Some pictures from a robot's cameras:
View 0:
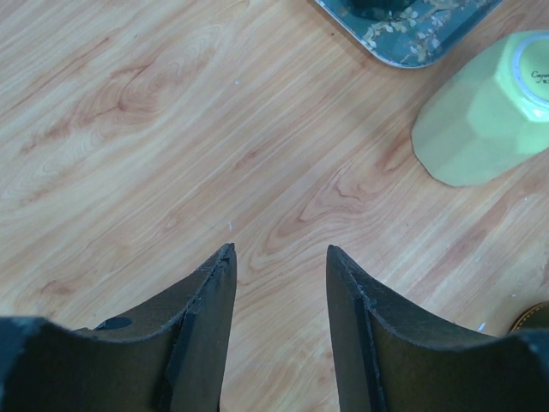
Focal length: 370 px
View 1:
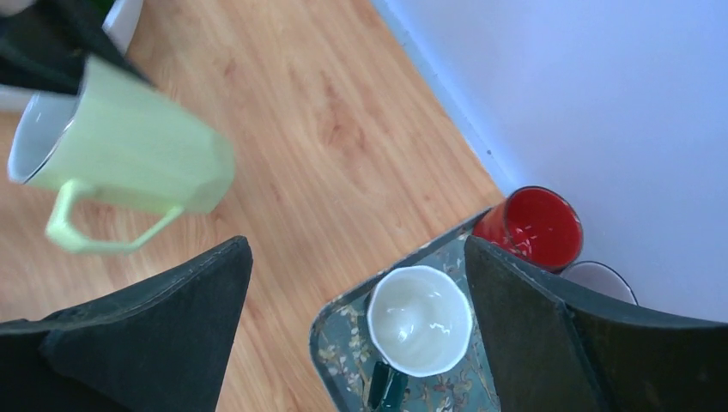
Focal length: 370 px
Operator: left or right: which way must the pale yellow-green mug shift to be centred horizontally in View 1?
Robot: Right
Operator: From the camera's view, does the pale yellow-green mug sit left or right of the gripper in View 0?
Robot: Right
